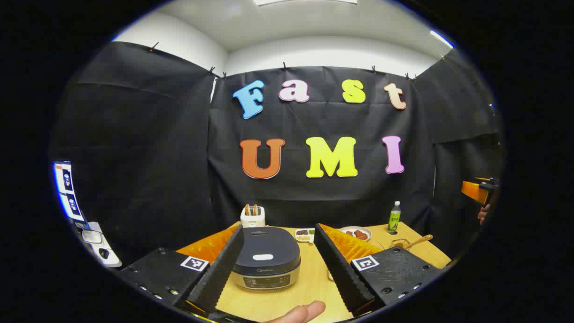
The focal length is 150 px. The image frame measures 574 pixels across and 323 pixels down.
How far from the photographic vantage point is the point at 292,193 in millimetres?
971

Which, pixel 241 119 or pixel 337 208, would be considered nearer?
pixel 337 208

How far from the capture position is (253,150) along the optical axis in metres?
1.03

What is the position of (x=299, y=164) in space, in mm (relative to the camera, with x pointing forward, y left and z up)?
(991, -83, -21)

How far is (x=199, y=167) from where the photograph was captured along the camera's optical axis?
0.93 metres

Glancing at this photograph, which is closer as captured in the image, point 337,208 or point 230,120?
point 337,208

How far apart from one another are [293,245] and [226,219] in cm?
85.0

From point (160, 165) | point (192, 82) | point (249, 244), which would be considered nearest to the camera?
point (249, 244)

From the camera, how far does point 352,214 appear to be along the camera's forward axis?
35.34 inches

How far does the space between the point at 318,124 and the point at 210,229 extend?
1.20m

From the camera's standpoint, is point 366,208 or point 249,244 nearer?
point 249,244

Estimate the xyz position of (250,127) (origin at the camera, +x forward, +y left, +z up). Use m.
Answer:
(1.048, 0.266, 0.285)

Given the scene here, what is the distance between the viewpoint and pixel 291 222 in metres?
0.95

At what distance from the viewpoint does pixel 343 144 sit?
3.165ft

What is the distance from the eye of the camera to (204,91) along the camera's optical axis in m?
0.96

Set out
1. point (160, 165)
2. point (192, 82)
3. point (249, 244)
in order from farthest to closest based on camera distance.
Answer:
point (192, 82)
point (160, 165)
point (249, 244)

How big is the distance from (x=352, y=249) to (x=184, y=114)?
1159 millimetres

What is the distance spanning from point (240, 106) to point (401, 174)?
136.1cm

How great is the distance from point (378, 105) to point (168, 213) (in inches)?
67.23

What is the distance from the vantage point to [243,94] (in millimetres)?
1061

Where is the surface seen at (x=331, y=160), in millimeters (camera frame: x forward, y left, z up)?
(967, -296, 7)

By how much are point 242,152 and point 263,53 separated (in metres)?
1.73

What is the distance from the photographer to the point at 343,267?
0.07m
